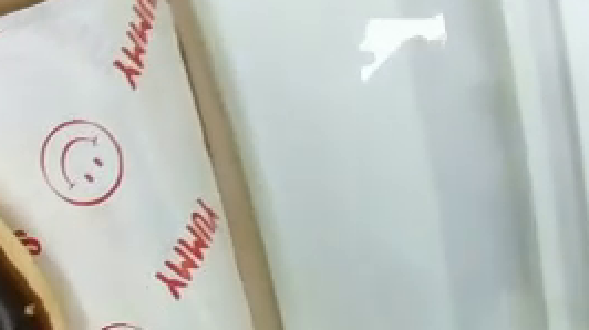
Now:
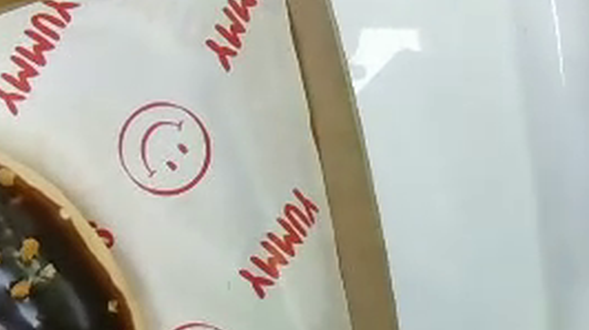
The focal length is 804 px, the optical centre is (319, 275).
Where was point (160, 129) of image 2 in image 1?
[77, 144]
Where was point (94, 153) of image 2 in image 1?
[19, 168]
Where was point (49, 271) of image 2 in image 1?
out of view
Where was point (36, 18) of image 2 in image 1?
out of view
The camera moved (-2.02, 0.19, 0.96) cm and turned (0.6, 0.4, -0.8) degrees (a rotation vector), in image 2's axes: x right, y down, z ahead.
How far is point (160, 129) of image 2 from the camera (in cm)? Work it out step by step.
Match in image 1: (77, 144)
Lens distortion: too large to triangulate
Estimated depth: about 14.4 cm
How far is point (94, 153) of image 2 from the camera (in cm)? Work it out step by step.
Match in image 1: (19, 168)
Lens distortion: too large to triangulate
Estimated depth: about 14.6 cm
